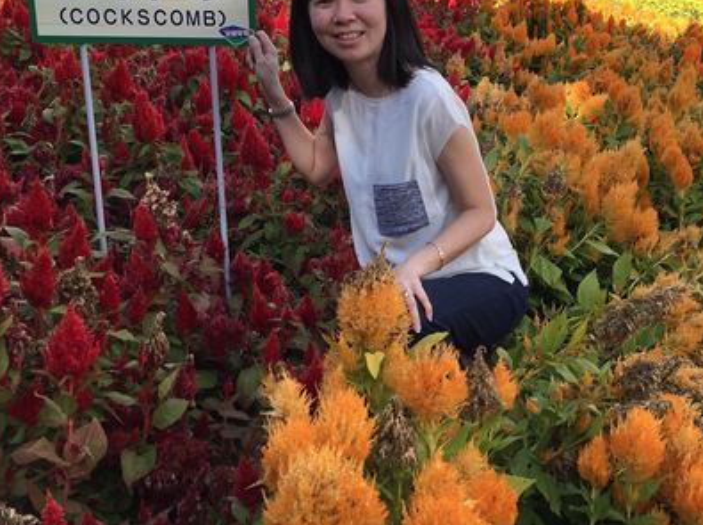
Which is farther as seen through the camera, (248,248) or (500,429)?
(248,248)

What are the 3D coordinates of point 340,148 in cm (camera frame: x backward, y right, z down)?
(-230, -3, -29)

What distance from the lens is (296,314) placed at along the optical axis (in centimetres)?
198

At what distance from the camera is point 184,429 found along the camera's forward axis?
1756 mm

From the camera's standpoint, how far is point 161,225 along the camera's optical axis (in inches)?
83.4

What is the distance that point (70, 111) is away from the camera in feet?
9.89

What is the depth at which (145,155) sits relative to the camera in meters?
2.76

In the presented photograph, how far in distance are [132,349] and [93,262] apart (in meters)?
0.36

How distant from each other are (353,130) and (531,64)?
9.60ft

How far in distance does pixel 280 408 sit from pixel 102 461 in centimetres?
76

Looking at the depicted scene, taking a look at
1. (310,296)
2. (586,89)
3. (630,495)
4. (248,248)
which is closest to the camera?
(630,495)

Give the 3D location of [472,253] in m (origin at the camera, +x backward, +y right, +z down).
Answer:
(-2.27, 0.30, -0.02)

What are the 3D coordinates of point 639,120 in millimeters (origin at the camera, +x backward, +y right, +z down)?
(-3410, 1106, -546)

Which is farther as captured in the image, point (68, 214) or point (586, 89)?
point (586, 89)

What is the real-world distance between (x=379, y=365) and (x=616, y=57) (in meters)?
3.90

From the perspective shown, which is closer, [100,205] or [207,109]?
[100,205]

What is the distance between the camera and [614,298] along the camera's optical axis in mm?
2042

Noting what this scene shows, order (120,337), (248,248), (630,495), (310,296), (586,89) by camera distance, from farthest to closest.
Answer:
(586,89), (248,248), (310,296), (120,337), (630,495)

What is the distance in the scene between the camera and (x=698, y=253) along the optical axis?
8.13 feet

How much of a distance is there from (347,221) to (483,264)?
627 mm

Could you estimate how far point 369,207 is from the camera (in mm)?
2312

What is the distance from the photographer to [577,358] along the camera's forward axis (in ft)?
6.16

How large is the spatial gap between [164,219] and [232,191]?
1.66 ft
